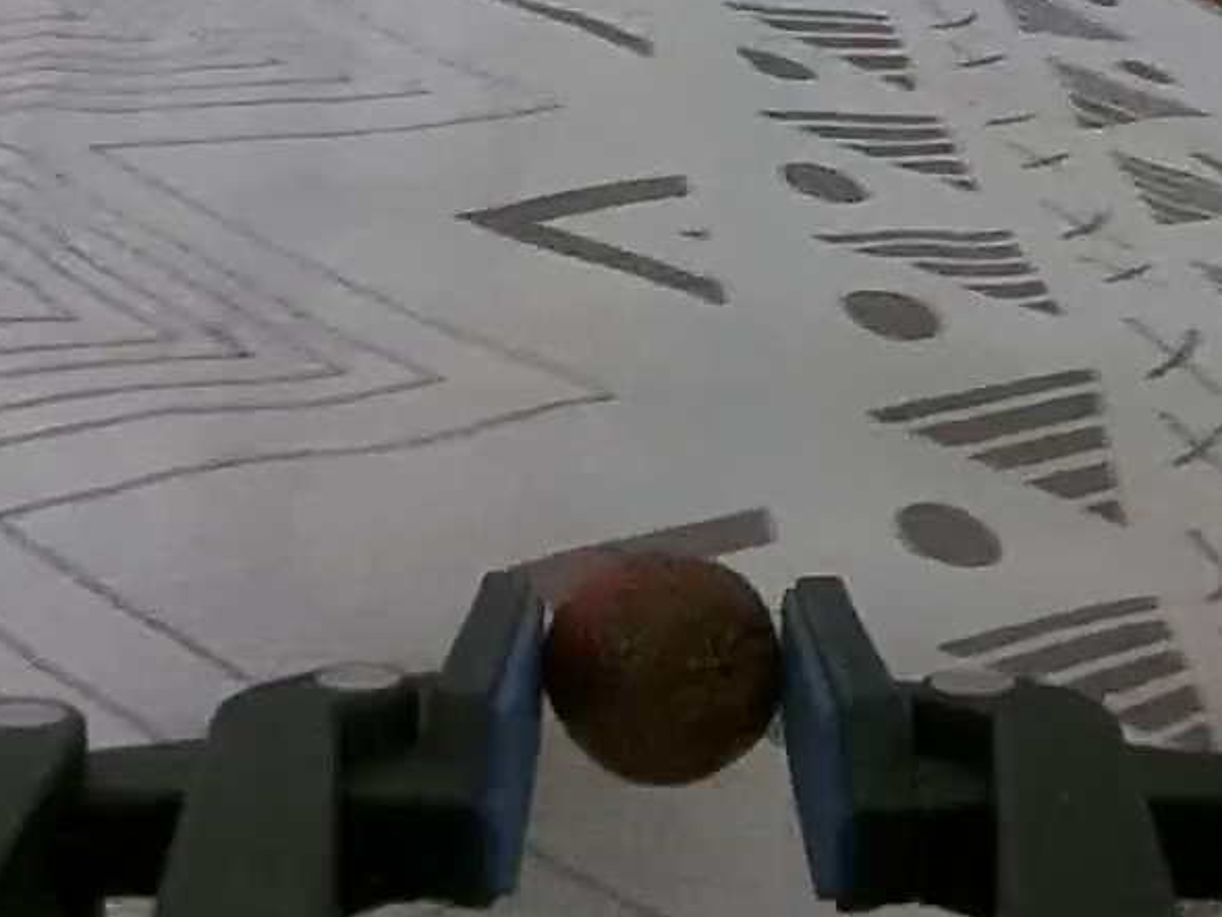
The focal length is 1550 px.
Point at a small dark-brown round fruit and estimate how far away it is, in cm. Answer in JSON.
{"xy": [658, 646], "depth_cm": 13.1}
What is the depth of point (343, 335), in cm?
22.4
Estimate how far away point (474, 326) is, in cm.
23.5
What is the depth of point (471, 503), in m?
0.205
